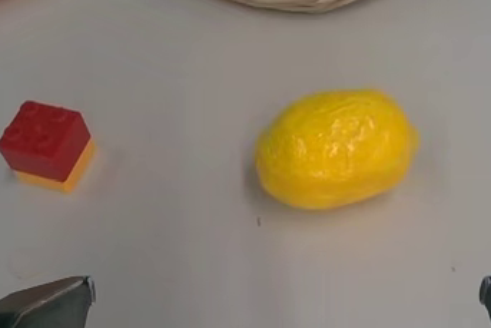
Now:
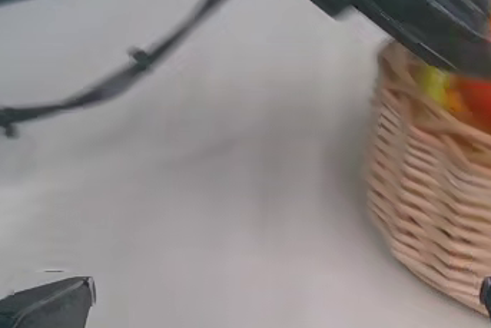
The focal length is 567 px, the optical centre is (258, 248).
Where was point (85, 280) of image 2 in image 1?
on the gripper
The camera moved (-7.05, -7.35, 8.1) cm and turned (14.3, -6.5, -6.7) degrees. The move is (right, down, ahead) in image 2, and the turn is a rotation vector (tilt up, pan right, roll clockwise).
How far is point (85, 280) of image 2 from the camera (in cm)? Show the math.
Same point in image 1: it moves with the camera, so can't triangulate
Estimated depth: about 10.5 cm
